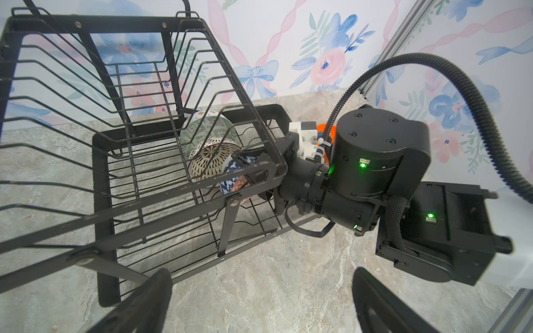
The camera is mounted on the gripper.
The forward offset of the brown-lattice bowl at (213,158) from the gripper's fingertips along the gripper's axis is 0.249 meters.
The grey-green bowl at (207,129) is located 0.300 meters from the end effector's fingertips.
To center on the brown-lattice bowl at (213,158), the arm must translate left.
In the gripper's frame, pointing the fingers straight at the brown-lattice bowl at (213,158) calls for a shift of 0.085 meters left and 0.044 meters down.
